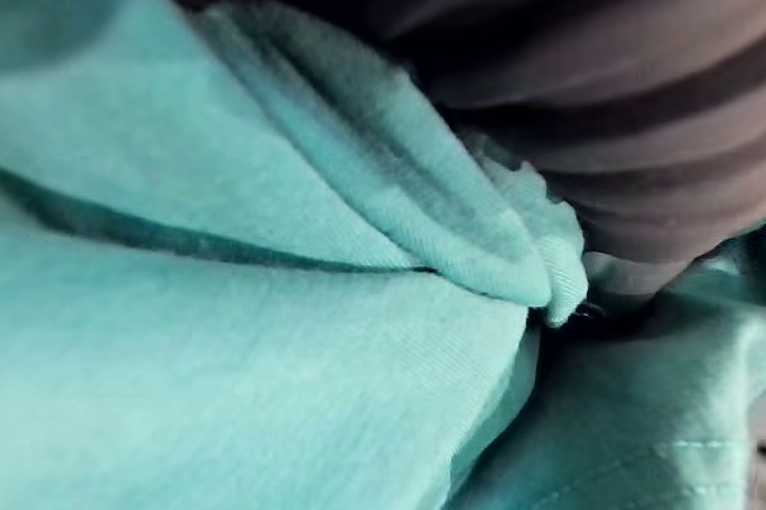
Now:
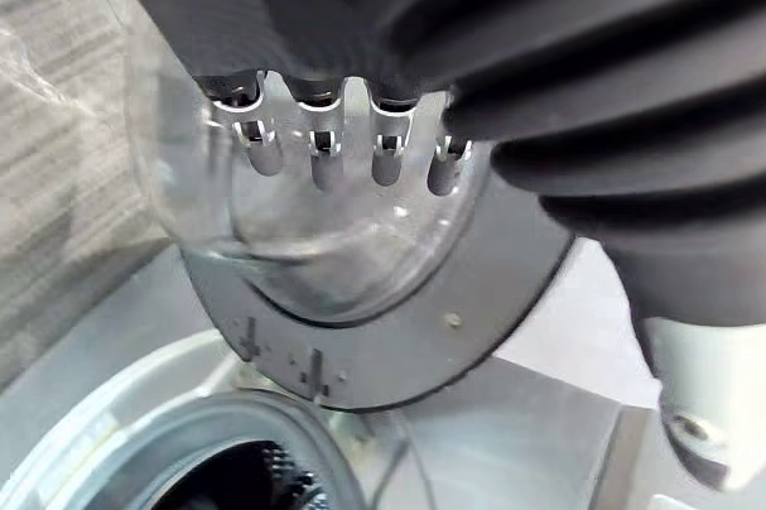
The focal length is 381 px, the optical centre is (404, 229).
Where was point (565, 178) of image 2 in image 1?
on the gripper
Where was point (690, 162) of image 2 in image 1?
moved
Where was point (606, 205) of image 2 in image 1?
on the gripper
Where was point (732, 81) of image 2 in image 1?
moved
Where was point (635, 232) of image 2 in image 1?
on the gripper
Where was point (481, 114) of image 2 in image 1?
on the gripper
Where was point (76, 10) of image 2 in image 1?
out of view
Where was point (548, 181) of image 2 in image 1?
on the gripper
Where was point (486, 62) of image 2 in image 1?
on the gripper
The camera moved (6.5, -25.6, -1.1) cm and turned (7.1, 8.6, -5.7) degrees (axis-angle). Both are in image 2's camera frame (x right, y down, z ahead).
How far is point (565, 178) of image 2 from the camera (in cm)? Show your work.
In image 1: it moves with the camera, so can't triangulate
Estimated depth: about 7.0 cm
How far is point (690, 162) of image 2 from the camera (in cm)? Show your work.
In image 1: it moved, so can't triangulate
Estimated depth: about 5.9 cm
